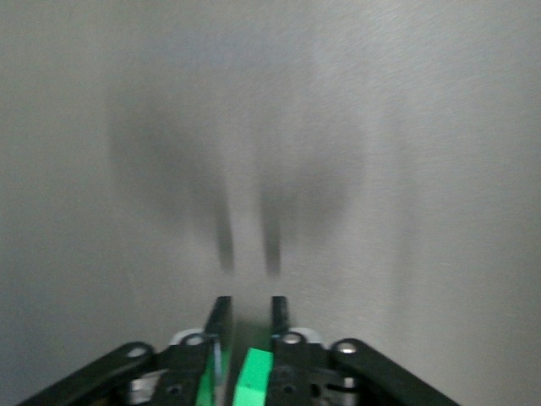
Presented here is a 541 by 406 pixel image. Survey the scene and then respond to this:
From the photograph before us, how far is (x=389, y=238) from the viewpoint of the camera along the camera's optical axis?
17.2 cm

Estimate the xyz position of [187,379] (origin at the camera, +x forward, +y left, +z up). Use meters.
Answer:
(0.090, 0.024, -0.048)

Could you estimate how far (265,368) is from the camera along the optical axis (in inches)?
6.62

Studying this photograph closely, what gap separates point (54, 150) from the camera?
0.609 feet

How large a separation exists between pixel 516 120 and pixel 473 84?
2.7 centimetres

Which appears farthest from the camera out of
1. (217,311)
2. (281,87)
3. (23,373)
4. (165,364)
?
(23,373)

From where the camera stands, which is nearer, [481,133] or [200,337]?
[200,337]

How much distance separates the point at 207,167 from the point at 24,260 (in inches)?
5.18

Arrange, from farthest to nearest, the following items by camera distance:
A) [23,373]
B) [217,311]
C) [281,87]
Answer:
1. [23,373]
2. [281,87]
3. [217,311]

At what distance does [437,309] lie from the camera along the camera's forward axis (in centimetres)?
17.5

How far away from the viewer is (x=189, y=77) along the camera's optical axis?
0.17m

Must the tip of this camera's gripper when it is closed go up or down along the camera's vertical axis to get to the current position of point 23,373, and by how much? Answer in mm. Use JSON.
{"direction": "down", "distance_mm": 48}

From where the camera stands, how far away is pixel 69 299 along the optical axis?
0.20 metres

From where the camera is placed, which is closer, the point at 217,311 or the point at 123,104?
the point at 217,311

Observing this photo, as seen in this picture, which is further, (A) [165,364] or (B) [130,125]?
(B) [130,125]

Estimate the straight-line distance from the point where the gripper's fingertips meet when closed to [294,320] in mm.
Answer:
32

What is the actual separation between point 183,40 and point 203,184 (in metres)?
0.07

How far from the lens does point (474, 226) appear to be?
0.542ft

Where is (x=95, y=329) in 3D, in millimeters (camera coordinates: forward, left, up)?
(203, 111, -77)

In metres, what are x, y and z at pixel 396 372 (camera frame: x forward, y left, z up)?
(0.098, -0.037, -0.050)

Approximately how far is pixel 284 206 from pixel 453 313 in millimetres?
107

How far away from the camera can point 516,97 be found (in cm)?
15.3

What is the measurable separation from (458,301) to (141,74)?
20.7 cm

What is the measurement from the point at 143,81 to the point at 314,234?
0.12 meters

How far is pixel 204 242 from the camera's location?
18.5 centimetres

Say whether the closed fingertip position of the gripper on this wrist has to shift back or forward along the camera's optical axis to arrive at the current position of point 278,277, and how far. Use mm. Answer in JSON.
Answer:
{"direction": "forward", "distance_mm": 19}

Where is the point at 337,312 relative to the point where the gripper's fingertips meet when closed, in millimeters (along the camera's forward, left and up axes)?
(18, -46, 3)
